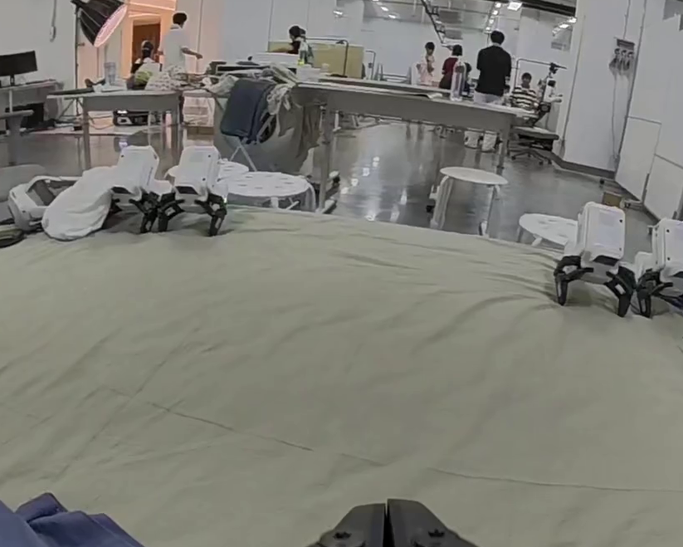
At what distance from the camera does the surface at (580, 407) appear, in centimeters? ~51.0 cm.
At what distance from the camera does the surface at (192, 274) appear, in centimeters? ~80.3 cm.
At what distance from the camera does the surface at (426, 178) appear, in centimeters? ~445.3 cm.
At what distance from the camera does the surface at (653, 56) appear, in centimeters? ~392.1 cm.
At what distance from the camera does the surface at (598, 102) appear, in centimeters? ~504.8 cm.
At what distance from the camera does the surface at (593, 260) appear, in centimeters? ~77.7 cm.
